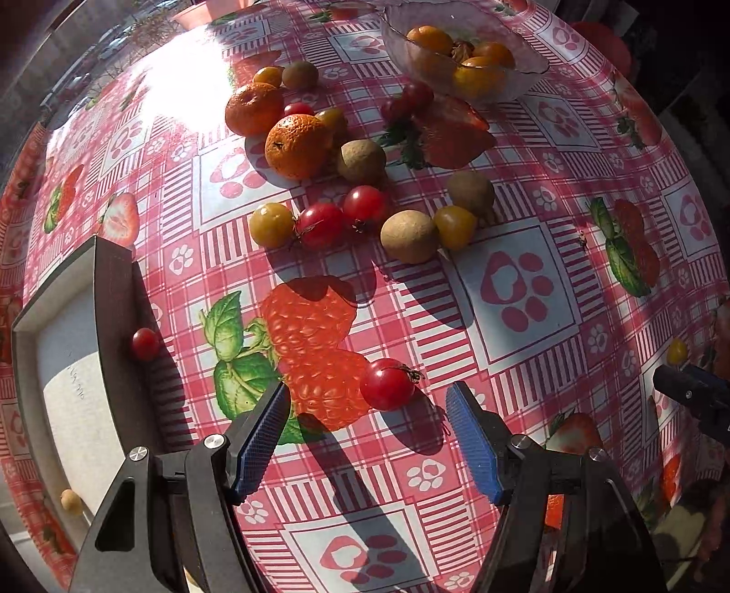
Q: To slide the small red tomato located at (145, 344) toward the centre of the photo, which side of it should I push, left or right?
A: Left
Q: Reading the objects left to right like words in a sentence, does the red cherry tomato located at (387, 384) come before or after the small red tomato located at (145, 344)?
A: After
